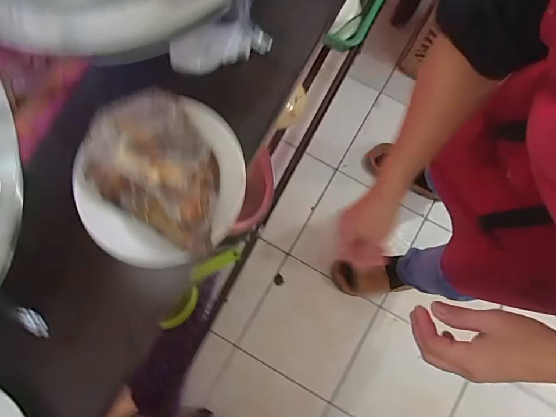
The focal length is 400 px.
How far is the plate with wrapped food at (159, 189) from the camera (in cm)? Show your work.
Edges: (159, 89), (159, 268)
Real size ~ 15.1 cm
Size in the image = 268 - 89 = 179 px
Distance = focal length * real size / size in the image = 400 * 15.1 / 179 = 33.7 cm
